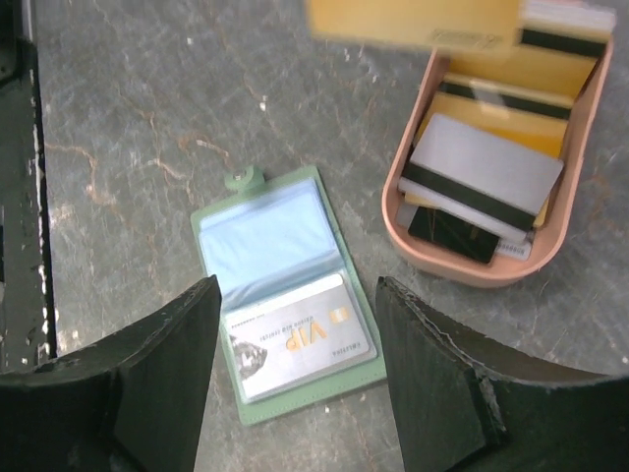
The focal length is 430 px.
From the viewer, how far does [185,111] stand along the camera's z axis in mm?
363

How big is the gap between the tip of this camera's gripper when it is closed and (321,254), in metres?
0.142

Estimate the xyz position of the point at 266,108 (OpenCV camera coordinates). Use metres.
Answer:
(-0.039, -0.104, 0.347)

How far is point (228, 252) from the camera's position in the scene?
306mm

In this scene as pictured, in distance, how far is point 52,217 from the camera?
0.359 m

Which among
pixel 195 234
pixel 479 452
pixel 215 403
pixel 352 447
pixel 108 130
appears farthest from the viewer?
pixel 108 130

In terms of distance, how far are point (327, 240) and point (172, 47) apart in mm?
246

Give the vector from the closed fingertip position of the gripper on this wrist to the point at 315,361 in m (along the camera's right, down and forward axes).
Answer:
(0.007, 0.062, 0.119)

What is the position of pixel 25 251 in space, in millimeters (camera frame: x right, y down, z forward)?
(-248, 13, 354)

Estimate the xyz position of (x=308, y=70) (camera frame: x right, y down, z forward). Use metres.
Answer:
(-0.005, -0.136, 0.349)

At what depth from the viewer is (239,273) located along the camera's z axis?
0.298 m

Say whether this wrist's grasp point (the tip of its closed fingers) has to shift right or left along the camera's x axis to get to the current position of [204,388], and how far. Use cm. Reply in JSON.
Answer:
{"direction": "left", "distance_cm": 2.6}

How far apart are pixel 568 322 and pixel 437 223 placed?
0.314ft

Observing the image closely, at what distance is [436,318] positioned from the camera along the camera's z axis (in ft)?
0.343

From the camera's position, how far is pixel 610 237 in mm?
266

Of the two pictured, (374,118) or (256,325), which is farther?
(374,118)

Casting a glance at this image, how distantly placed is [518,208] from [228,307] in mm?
199

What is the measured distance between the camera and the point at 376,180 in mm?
308

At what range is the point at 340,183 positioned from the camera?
31.4cm

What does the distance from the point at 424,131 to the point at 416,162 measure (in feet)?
0.075

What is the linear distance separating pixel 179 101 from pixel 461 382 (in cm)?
35.8

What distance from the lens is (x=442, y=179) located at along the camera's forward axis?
10.97 inches

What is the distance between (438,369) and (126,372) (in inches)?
2.27

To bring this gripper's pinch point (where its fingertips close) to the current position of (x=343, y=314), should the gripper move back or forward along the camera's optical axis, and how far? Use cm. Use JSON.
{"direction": "forward", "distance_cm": 12.6}

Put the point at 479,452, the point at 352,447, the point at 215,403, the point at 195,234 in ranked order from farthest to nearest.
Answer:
1. the point at 195,234
2. the point at 215,403
3. the point at 352,447
4. the point at 479,452

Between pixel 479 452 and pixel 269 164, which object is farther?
pixel 269 164
